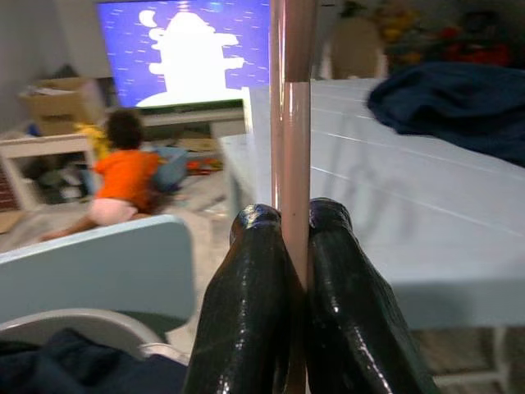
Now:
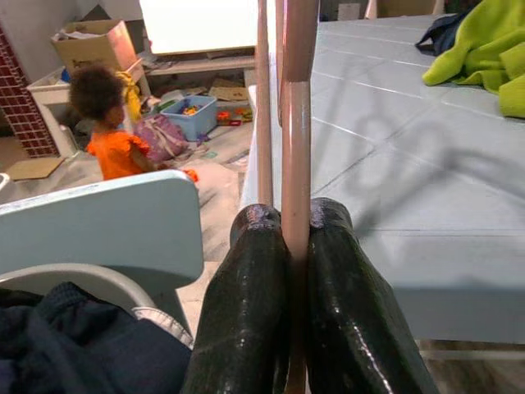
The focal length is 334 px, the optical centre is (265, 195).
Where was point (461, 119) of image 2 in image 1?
[418, 162]
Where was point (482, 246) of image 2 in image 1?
[447, 253]
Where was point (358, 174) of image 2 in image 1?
hidden
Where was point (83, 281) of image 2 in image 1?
[83, 325]
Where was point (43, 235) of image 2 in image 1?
[39, 283]
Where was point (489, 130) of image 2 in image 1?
[440, 169]
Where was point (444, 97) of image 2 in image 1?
[402, 145]
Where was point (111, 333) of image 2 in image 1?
[119, 372]
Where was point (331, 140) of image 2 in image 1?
[319, 181]
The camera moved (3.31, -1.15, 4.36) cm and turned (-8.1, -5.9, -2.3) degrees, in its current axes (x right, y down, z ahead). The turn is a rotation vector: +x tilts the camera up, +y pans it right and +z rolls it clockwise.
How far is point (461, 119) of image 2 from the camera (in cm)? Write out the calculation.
In image 1: (418, 162)
Lens distortion: small
With the camera's turn undone = (418, 162) rotated by (8.1, 5.9, 2.3) degrees = (469, 117)
Disparity in x = 469 - 461 = 8 px, too small to triangulate
Depth ~ 27.3 cm
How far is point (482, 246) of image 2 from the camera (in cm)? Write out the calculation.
In image 1: (447, 253)
Lens distortion: small
With the camera's turn undone = (447, 253) rotated by (8.1, 5.9, 2.3) degrees = (489, 216)
Disparity in y = 216 - 246 = -30 px
Pixels from centre = 216 - 195 = 21 px
Depth = (focal length * move down - pixels from centre * move ahead) / disparity = (334 * (-1.15) - 21 * 4.36) / (-30) = (-384.1 - 91.56) / (-30) = -475.66 / (-30) = 15.9 cm
